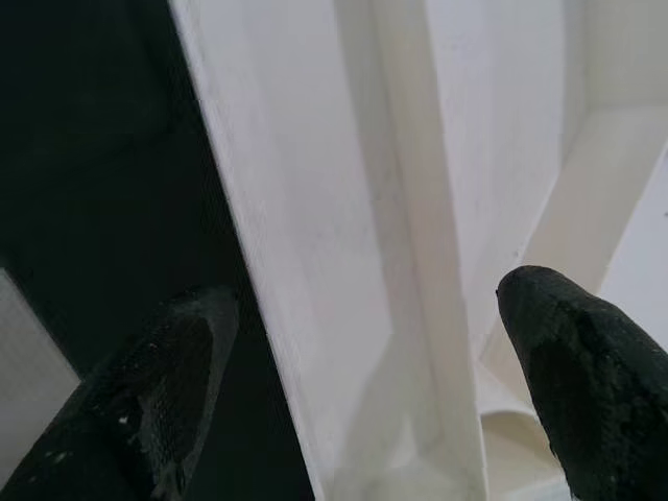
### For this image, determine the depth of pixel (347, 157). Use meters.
0.144 m

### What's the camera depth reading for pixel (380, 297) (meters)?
0.162 m

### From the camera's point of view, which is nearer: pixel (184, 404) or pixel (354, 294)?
Pixel (184, 404)

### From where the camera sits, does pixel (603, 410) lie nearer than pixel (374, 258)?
Yes

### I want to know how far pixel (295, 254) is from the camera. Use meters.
0.146 m

